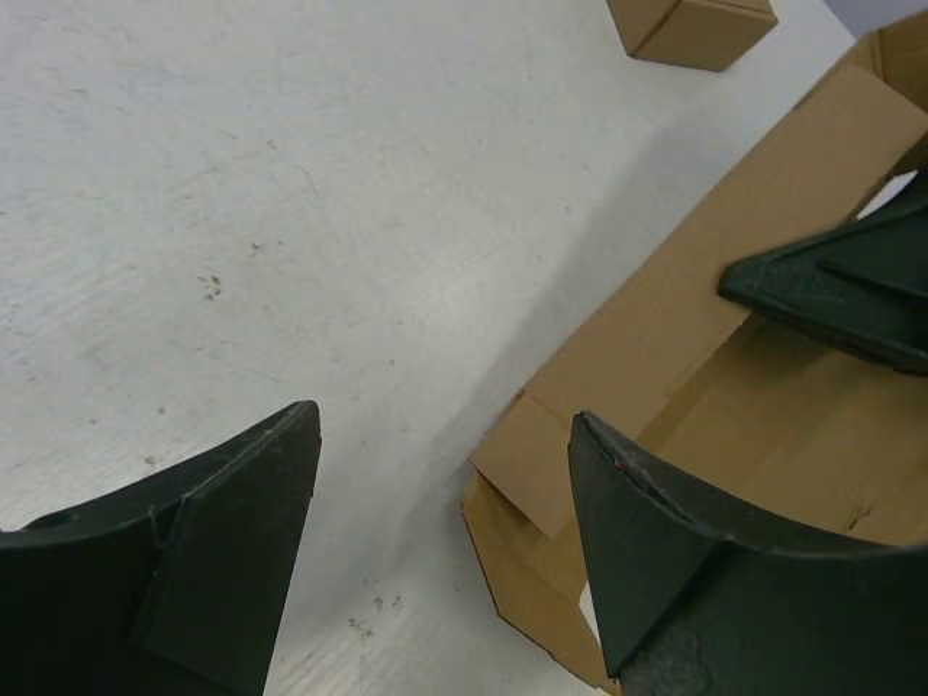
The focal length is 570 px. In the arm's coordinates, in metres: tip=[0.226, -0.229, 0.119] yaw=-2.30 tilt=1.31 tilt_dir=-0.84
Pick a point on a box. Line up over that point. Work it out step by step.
Box: pixel (703, 35)
Spot straight below the gripper: (360, 484)
Error right in the image ≈ 0.206 m
Error up in the image ≈ 0.317 m
Image right, in the arm's axes = (cos(yaw), sin(yaw)) = (cos(-2.30), sin(-2.30)) = (-0.666, -0.746)
Image up, in the arm's axes = (-sin(yaw), cos(yaw)) = (0.746, -0.666)
Move = error right × image right + error up × image up = 0.206 × (-0.666, -0.746) + 0.317 × (0.746, -0.666) = (0.099, -0.365) m
Goal = tip + move = (0.226, -0.229) + (0.099, -0.365) = (0.325, -0.594) m
Length of the move = √(0.099² + (-0.365)²) = 0.378 m
Lined up before the move (within 0.02 m)? 0.378 ≥ 0.02, so no
